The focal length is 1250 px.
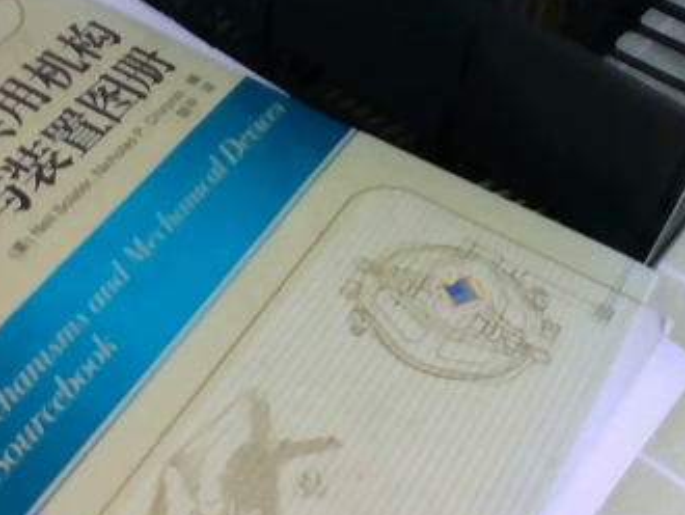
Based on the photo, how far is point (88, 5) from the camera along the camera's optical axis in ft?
1.469

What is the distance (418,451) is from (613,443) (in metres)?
0.086

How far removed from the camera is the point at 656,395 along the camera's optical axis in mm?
416

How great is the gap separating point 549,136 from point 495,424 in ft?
0.350

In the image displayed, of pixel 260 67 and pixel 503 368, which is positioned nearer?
pixel 503 368

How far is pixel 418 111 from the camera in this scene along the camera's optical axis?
438 millimetres

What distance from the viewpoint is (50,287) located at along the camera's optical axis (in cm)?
36.6

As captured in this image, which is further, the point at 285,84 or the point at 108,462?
the point at 285,84

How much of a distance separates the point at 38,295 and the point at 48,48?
108 millimetres

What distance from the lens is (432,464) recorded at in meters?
0.343

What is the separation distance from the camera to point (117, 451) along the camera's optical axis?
13.12 inches

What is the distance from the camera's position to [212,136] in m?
0.410

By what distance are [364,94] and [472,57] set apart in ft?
0.183

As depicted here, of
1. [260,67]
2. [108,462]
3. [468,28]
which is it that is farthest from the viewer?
[260,67]

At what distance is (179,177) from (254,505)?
11.7 cm

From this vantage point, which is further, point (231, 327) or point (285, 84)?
point (285, 84)

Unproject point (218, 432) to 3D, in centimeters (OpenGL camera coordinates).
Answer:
(-3.3, -4.7, -34.0)

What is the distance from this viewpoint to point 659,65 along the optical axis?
54.4 cm

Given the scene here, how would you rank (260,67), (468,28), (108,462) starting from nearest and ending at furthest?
(108,462), (468,28), (260,67)

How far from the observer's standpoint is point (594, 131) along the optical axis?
39.9cm

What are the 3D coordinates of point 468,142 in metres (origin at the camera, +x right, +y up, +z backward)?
(0.044, 0.040, -0.433)

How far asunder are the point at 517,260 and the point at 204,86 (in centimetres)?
12.3

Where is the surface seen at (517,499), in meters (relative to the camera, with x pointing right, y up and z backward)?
(0.047, -0.065, -0.340)
